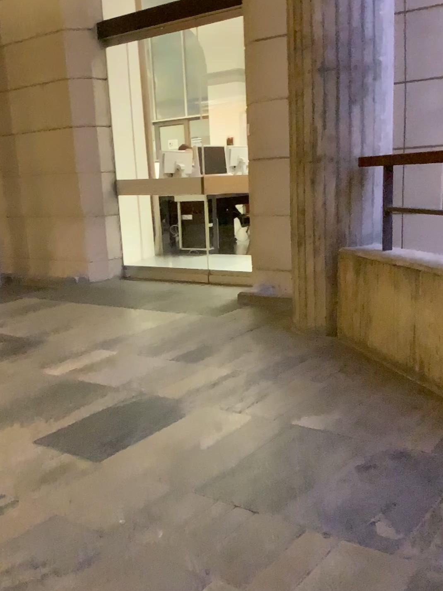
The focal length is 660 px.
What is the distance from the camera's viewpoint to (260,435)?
2.32m

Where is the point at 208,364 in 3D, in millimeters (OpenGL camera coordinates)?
(-66, -334, -3191)

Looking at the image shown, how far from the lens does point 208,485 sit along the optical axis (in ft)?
6.42

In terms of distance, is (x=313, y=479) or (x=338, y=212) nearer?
(x=313, y=479)

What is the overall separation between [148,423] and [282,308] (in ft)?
6.76

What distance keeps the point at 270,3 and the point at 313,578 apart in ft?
12.5

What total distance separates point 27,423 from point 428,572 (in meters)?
1.60

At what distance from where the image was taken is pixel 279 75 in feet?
14.2

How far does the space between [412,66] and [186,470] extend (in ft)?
9.92

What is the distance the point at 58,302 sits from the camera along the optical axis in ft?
16.0

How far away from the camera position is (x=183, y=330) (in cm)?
388

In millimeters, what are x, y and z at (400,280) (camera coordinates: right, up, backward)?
(773, 63, -2907)

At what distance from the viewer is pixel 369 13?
3.38 metres

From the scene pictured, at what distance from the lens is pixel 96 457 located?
86.1 inches

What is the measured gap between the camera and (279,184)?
4552 millimetres

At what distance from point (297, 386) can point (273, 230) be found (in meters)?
2.03

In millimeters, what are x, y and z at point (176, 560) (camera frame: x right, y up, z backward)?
(-108, -641, -1577)

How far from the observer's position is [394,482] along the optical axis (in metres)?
1.93

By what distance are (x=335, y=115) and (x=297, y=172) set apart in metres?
0.36
